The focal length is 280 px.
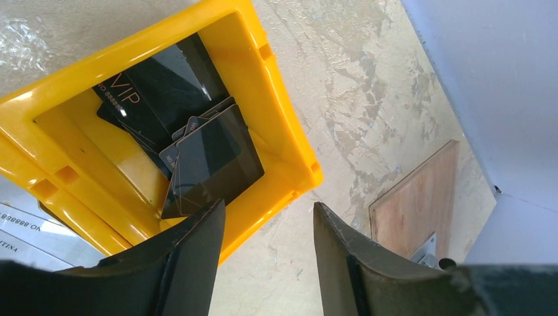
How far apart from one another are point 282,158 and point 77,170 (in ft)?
0.449

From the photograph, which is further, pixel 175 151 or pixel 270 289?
pixel 270 289

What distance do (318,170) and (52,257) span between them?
185 millimetres

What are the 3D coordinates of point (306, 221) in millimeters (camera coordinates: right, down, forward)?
(27, 73, 341)

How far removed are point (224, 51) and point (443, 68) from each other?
1.183 feet

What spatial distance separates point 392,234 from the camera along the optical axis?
455 mm

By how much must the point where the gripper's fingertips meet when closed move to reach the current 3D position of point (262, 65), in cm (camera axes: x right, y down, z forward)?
(-0.4, -7.7, 0.9)

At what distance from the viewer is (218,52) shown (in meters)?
0.185

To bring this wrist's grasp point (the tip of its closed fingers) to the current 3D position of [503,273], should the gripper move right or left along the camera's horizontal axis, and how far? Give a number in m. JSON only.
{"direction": "right", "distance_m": 0.034}

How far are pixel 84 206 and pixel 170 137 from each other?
0.083m

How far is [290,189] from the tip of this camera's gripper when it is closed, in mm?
100

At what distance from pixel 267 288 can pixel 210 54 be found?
27.0 cm

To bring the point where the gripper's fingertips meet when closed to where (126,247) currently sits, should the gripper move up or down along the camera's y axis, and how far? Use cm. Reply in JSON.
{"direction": "down", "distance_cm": 2.1}

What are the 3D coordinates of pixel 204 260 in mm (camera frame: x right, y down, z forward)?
(-29, 37, 105)

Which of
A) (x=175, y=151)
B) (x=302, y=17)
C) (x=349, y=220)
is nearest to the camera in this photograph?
(x=175, y=151)

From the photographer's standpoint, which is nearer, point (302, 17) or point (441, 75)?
point (302, 17)

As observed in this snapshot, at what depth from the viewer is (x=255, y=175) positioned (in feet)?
0.859

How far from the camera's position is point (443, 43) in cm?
37.0

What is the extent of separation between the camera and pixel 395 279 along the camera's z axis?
0.143ft

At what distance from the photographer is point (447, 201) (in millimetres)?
545

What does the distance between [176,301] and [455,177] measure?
0.581m

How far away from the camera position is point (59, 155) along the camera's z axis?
0.377 feet

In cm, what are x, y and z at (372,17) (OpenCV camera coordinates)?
(9.4, -15.2, 29.9)

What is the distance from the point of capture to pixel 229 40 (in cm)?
16.4

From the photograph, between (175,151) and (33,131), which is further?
(175,151)

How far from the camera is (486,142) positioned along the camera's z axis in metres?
0.553

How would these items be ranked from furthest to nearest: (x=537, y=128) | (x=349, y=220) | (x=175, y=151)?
(x=537, y=128), (x=349, y=220), (x=175, y=151)
